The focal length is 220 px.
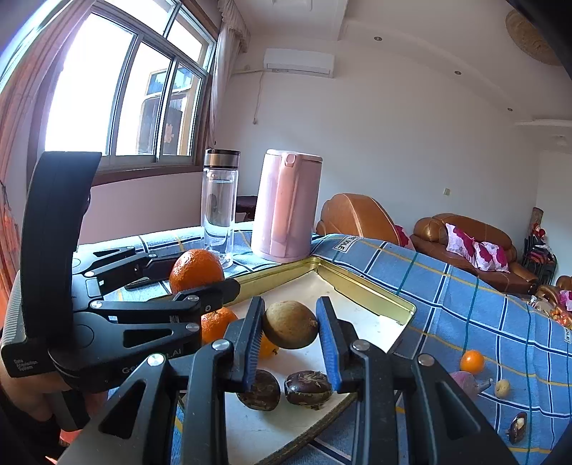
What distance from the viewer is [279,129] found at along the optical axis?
87.87 inches

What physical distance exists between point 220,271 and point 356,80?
2.764 m

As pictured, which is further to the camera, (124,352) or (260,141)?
(260,141)

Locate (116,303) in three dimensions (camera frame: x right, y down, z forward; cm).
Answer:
(-9.5, 3.2, 9.1)

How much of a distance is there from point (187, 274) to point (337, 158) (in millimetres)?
2450

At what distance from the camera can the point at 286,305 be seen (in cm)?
10.8

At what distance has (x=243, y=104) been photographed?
2.137m

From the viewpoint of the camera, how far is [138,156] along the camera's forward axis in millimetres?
1180

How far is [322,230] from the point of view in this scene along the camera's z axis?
2.062m

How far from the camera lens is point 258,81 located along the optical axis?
6.625 ft

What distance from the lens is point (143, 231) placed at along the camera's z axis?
1307 millimetres

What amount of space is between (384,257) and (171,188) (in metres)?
1.678

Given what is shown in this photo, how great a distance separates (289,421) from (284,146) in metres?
2.503

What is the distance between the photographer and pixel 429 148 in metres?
2.109

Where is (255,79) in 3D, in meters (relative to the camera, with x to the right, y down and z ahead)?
(-0.385, -1.950, 2.013)

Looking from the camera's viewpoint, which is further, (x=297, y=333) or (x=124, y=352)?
(x=297, y=333)

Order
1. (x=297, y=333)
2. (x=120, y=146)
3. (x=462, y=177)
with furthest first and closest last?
(x=462, y=177) > (x=120, y=146) > (x=297, y=333)

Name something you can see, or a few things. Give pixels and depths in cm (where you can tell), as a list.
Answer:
- tray (372, 293): 30.5 cm
- brown round fruit (290, 324): 10.0 cm
- pale nut (502, 388)
